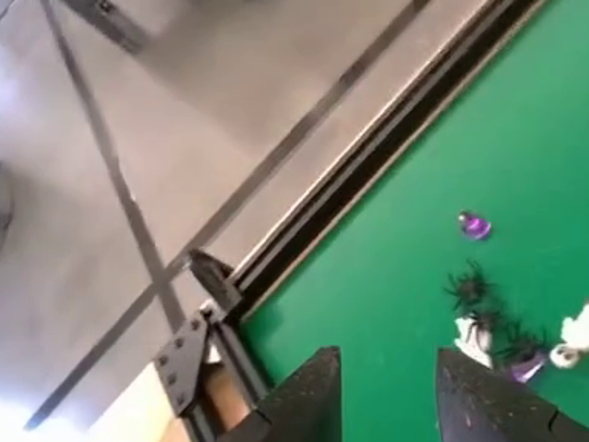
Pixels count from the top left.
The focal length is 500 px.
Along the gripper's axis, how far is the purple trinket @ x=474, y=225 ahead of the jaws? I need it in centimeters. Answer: 21.3 cm.
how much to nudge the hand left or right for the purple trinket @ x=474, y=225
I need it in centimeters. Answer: 7.2 cm right.
